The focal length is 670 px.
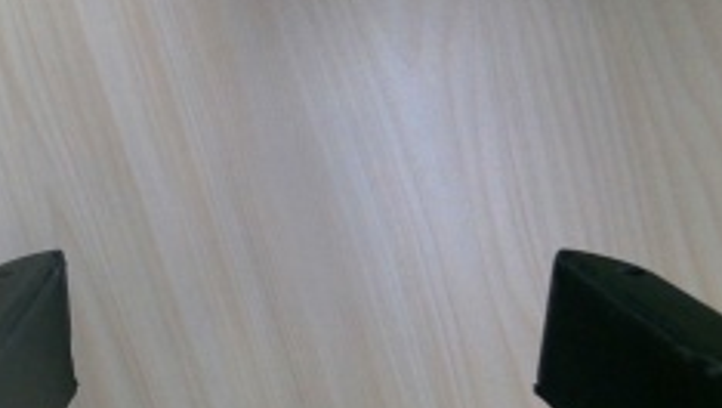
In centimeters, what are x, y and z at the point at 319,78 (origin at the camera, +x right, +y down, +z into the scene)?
(-1.9, -5.4, 29.7)

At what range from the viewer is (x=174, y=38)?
0.284m

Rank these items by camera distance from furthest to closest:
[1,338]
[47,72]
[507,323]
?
[507,323]
[47,72]
[1,338]

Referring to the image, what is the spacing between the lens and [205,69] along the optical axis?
0.288 meters

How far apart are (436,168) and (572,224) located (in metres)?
0.068

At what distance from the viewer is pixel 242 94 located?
0.961ft

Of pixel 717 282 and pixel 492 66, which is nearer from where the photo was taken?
pixel 492 66

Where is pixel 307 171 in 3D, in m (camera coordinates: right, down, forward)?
(-0.025, -0.014, 0.303)

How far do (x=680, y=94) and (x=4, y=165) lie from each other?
0.299 meters

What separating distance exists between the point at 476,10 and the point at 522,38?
0.077 feet

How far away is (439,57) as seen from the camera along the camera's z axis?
0.303 metres

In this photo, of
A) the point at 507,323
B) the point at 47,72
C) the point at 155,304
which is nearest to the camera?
the point at 47,72

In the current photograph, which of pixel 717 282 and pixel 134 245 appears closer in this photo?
pixel 134 245

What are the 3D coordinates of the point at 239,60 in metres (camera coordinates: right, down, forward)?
(-0.053, -0.062, 0.290)

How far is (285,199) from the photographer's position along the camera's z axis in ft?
0.996

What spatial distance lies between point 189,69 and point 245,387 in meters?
0.150

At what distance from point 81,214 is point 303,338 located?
0.387 ft

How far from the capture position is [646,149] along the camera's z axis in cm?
32.5

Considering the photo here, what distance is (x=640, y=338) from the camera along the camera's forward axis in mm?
83

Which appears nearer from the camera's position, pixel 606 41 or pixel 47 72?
pixel 47 72

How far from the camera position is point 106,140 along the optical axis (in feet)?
0.934

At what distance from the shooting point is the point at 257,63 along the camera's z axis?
0.292m

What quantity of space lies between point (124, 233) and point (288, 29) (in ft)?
0.379
